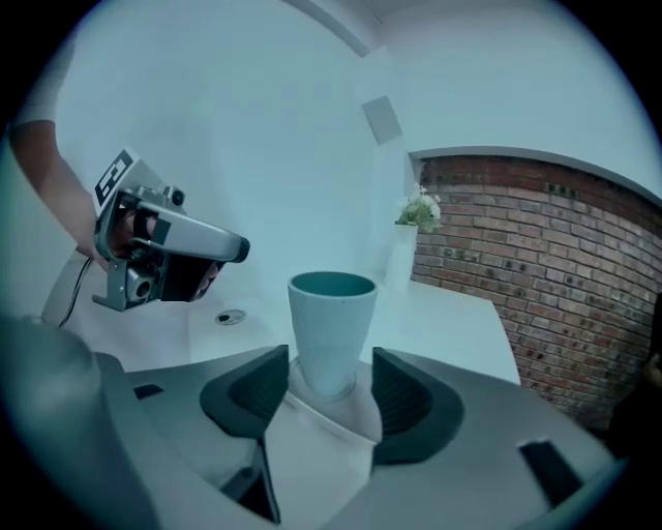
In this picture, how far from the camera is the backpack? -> I can't tell, because I don't see any backpack.
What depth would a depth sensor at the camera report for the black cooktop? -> I don't see the black cooktop anywhere in the frame.
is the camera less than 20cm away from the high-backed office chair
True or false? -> This photo doesn't show any high-backed office chair.
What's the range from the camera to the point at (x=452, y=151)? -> approximately 53.6cm
